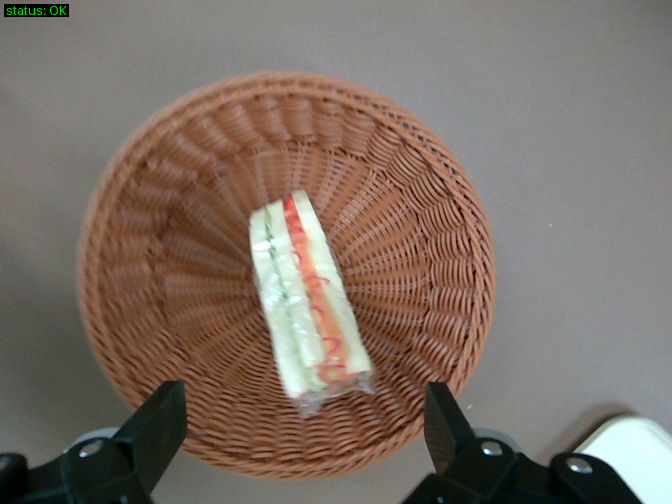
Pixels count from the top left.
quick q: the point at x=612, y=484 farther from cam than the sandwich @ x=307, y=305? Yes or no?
no
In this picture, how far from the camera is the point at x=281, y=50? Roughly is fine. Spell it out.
thirty-one centimetres
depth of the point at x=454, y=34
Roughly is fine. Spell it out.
thirty-one centimetres
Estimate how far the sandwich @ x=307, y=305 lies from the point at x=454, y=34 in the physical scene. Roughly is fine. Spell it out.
twenty-four centimetres
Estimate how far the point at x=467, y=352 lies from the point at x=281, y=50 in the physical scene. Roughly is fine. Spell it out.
twenty-seven centimetres
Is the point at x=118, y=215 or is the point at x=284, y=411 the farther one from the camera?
the point at x=284, y=411
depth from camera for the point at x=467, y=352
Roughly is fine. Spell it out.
twenty-nine centimetres
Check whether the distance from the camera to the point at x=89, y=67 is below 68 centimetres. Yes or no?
yes
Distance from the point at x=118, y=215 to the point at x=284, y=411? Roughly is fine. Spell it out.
twenty centimetres
